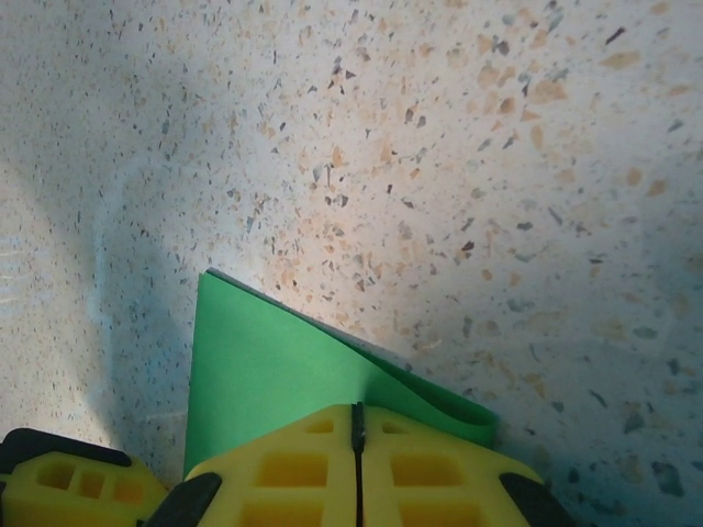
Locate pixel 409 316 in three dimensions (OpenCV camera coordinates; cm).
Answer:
(1.1, 1.0, 8.7)

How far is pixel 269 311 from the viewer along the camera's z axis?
11.3cm

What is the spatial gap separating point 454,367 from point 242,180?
0.245ft

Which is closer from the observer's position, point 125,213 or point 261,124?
point 261,124

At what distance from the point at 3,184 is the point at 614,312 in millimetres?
340

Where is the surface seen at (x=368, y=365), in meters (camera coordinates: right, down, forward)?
(0.003, 0.021, 0.092)

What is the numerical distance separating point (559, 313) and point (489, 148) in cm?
3.0

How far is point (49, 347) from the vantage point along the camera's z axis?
234mm

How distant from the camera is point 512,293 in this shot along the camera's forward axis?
0.073m

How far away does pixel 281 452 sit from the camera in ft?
0.230

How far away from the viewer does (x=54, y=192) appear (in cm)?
21.4

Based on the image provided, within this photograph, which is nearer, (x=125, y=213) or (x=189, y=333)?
(x=189, y=333)

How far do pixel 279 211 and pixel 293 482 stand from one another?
0.063 m

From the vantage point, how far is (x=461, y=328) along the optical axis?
0.079m

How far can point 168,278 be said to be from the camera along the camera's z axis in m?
0.146

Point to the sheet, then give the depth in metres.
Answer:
(264, 351), 0.116 metres

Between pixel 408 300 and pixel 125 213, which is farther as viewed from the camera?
pixel 125 213

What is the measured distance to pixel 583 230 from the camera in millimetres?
65
